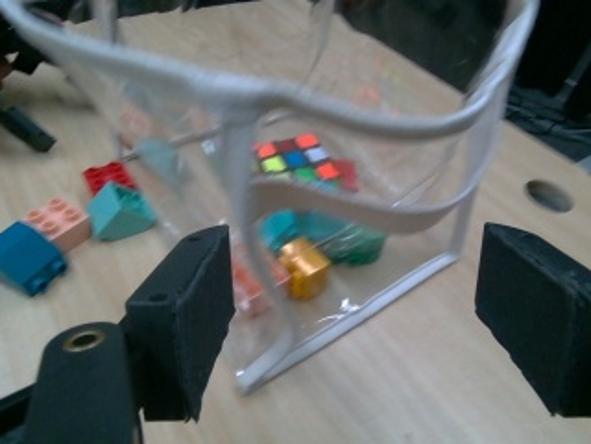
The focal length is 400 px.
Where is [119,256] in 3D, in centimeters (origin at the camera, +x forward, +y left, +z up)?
(30.1, 12.8, -2.5)

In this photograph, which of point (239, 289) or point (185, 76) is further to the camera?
point (239, 289)

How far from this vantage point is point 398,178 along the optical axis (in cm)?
39.1

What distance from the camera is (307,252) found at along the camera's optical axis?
0.911 feet

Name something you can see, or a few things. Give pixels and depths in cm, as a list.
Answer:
- orange brick (303,269): 26.9 cm

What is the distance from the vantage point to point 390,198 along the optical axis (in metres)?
0.370

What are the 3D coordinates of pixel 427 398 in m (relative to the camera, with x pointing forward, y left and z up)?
(0.249, -0.084, -0.112)

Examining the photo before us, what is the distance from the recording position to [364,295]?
29.6cm

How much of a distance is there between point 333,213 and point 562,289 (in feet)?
0.279

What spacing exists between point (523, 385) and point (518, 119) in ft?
5.986

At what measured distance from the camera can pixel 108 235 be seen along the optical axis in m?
0.302

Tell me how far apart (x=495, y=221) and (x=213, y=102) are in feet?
1.092

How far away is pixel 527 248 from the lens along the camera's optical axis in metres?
0.079

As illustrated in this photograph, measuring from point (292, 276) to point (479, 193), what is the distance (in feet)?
0.755

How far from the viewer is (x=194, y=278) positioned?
75mm

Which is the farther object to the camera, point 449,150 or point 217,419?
point 449,150

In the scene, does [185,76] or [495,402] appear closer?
[185,76]

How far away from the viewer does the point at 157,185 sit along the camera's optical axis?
1.159 ft
